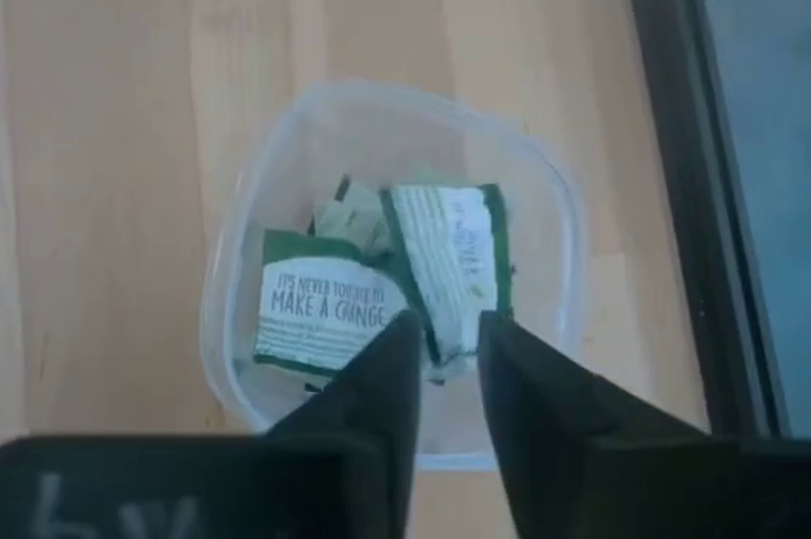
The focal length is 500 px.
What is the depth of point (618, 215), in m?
0.202
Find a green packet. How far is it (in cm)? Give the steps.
Pixel: (333, 299)
Edge pixels: (318, 374), (341, 240)
Apparent size = √((341 − 318)² + (374 − 240)²) = 136 px
Physical size ≈ 3.6 cm
Distance from the camera = focal length × physical size ÷ apparent size = 500 × 3.6 ÷ 136 = 13.2 cm
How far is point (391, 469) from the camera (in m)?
0.066
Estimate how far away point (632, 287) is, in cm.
20.0
